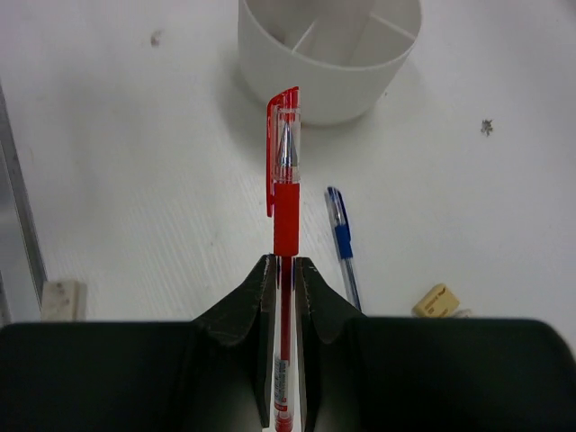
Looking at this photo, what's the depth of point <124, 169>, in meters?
0.295
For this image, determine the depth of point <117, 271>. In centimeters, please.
26.8
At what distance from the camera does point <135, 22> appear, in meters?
0.349
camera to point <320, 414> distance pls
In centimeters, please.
6.8
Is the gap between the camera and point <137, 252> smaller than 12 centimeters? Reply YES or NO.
NO
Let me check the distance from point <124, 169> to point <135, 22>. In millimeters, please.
163
